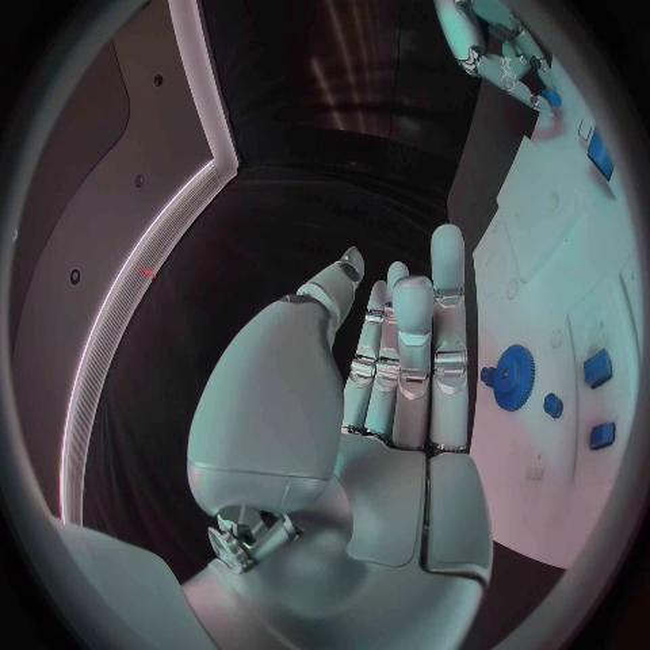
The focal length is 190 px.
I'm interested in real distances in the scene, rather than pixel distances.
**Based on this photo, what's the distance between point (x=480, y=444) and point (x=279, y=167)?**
Around 57.3 in, point to point.

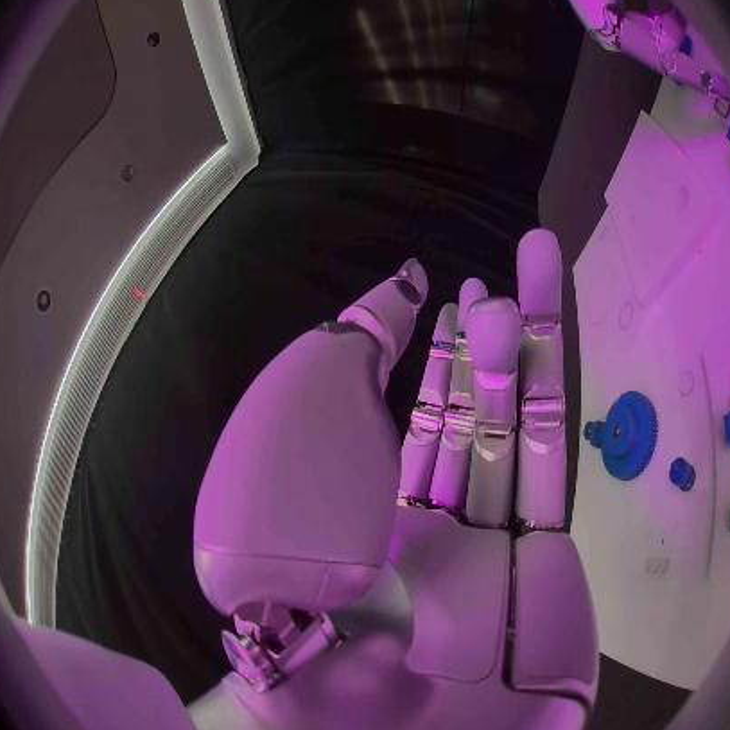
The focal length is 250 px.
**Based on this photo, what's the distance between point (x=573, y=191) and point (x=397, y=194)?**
Around 27.0 in, point to point.

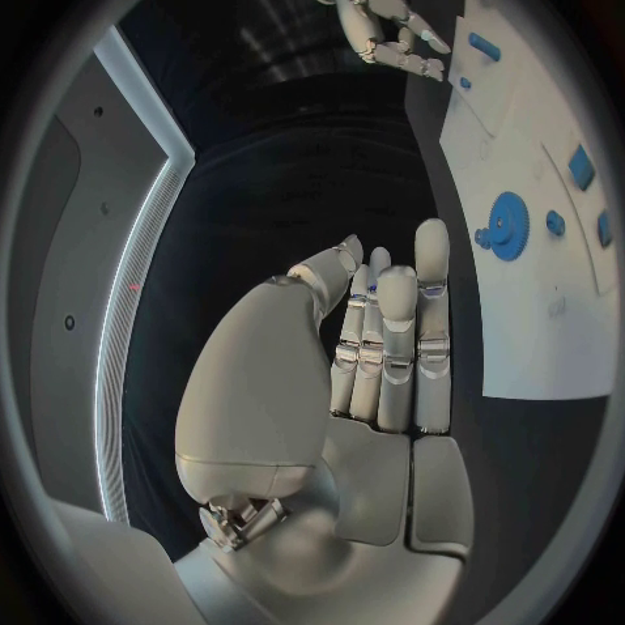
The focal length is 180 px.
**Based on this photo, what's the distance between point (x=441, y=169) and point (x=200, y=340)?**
Around 37.9 in, point to point.

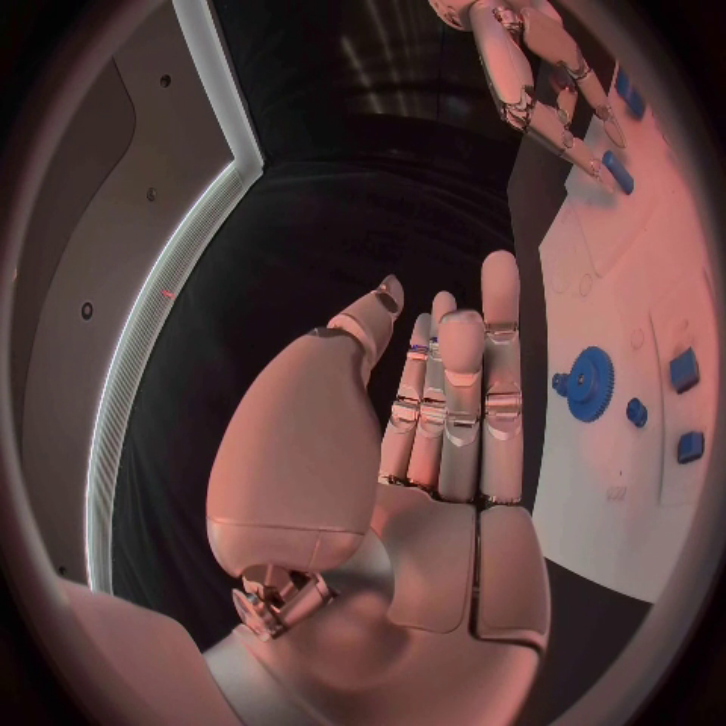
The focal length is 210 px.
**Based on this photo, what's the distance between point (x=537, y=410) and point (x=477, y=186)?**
Around 38.2 in, point to point.

